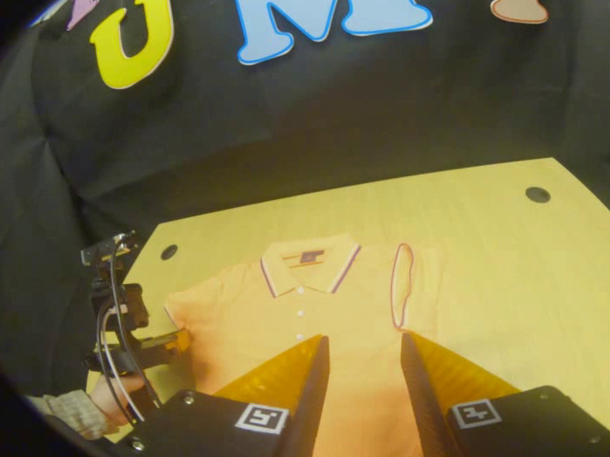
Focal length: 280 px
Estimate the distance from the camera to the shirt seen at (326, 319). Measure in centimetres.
Approximately 36.6 cm
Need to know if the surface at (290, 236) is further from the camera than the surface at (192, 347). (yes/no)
Yes
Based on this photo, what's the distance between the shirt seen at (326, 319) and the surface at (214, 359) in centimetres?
Approximately 18.7 cm
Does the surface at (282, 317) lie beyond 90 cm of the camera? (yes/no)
No
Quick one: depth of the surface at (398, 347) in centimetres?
Approximately 29.5 cm
